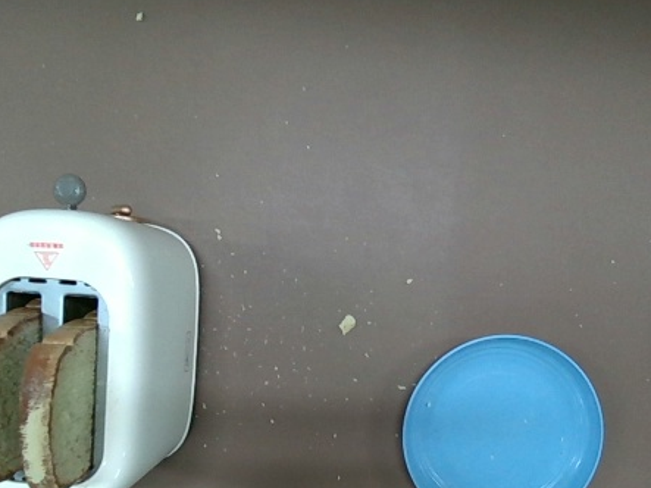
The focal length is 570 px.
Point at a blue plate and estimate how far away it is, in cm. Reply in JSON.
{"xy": [503, 419], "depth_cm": 57.2}
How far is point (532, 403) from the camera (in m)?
0.570
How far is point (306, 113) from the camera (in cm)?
55.6
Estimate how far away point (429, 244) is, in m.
0.566
